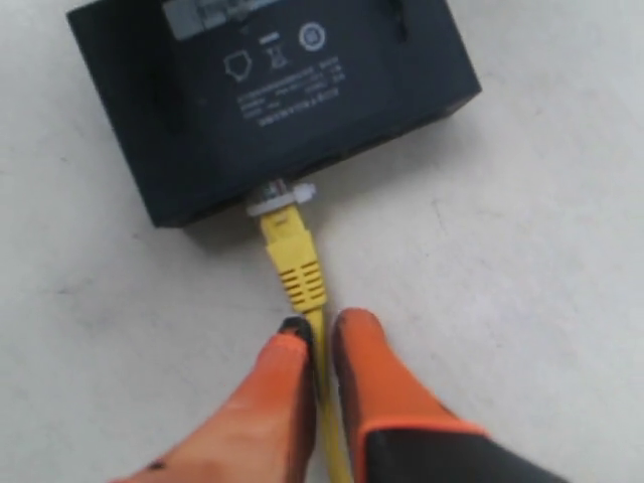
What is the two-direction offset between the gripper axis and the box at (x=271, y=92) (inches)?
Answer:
The gripper should go 0.5 inches left and 2.4 inches up.
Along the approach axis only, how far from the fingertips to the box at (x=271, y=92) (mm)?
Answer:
It's 9 millimetres.
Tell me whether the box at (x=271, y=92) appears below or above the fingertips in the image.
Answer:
The box at (x=271, y=92) appears above the fingertips in the image.
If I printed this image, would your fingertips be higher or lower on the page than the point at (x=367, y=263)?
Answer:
The fingertips are lower in the image.
